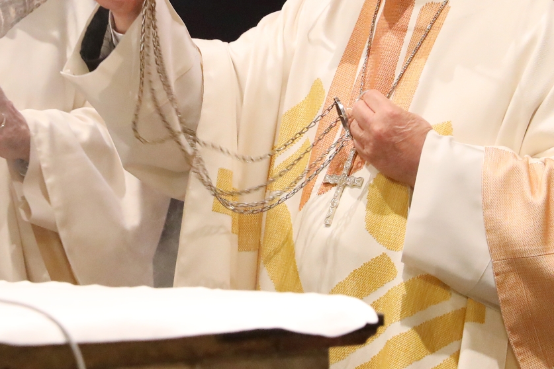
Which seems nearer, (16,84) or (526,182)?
(526,182)

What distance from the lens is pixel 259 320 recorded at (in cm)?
197

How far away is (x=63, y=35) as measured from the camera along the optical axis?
3771mm

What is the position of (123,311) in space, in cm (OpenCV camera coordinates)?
(-22, 18, 190)

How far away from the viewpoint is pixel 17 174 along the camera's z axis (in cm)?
354

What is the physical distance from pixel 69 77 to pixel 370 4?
84 centimetres

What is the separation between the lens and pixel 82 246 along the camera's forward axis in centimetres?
356

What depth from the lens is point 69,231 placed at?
3528 mm

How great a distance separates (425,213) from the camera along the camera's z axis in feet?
9.75

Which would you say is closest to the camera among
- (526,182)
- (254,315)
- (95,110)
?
(254,315)

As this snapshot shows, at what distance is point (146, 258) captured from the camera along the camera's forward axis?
146 inches

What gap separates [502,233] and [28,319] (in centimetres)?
143

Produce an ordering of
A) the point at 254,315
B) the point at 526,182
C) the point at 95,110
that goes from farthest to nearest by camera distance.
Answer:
the point at 95,110
the point at 526,182
the point at 254,315

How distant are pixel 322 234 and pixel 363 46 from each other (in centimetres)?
57

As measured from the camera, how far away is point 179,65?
3.42m

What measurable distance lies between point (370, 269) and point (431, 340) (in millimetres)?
216

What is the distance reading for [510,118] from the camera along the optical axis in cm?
316

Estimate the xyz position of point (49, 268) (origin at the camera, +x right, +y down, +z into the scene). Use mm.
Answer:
(-626, 234, 3652)

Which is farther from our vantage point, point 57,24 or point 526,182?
point 57,24

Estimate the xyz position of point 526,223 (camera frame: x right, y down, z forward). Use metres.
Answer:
(0.54, 0.08, 2.95)

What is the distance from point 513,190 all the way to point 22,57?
148 centimetres

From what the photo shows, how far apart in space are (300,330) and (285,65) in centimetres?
172

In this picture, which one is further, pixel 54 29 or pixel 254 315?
pixel 54 29
